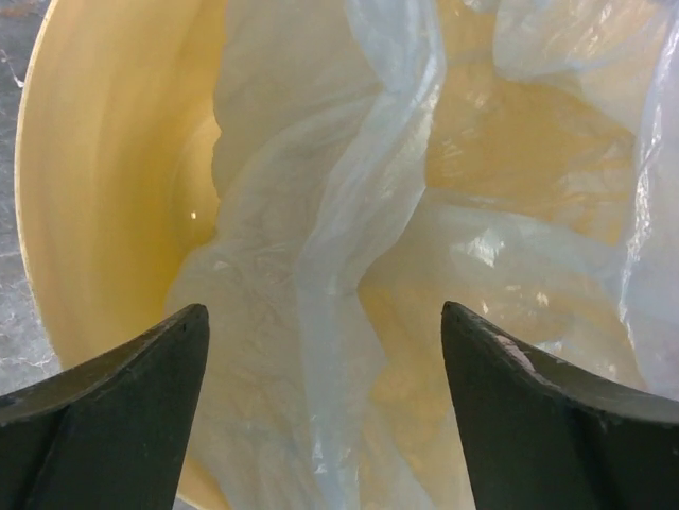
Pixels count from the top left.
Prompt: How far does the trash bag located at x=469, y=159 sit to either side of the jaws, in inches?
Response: Looks like 2.6 inches right.

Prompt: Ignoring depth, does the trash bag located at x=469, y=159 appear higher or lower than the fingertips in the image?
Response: The trash bag located at x=469, y=159 is higher in the image.

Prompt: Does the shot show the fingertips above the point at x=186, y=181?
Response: No.

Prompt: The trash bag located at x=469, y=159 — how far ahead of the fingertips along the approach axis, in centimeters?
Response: Close to 8.3 centimeters.

